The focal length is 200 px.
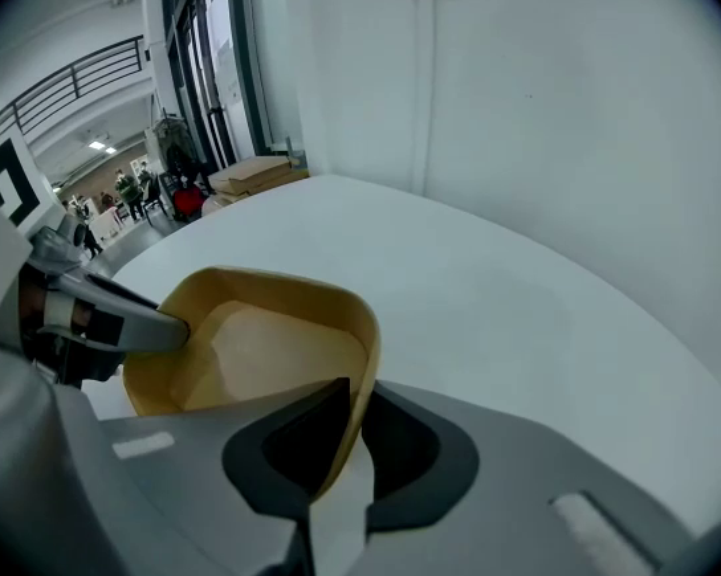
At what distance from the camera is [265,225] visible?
0.319 metres

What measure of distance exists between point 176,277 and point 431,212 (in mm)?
416

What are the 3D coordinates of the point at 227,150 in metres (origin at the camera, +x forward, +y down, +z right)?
(1.482, -1.309, -1.268)

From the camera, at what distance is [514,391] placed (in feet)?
0.399

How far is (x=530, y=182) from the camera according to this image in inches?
9.75

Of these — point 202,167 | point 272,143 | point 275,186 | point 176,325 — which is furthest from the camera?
point 202,167

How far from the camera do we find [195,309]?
0.482 ft

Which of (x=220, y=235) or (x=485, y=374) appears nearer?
(x=485, y=374)

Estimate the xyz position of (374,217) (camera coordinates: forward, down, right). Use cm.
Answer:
(31.2, -11.2, 2.2)

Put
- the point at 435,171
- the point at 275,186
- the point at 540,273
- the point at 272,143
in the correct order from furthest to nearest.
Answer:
the point at 272,143
the point at 275,186
the point at 435,171
the point at 540,273

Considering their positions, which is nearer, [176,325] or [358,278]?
[176,325]

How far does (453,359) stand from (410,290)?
0.260 feet

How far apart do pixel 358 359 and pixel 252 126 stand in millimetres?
1573

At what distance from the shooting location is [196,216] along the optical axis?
2.195 meters

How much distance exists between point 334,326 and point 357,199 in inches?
11.90

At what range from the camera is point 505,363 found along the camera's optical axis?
0.138 metres

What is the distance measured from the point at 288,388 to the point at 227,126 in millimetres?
2247

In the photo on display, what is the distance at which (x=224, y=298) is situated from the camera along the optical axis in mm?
158

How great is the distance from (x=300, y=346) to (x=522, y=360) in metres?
0.182

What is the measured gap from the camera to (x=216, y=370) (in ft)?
0.461

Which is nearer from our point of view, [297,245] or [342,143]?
[297,245]

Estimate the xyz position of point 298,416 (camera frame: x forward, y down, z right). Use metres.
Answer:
(0.071, 0.051, -0.024)

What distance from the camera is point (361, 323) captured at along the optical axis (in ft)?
0.434
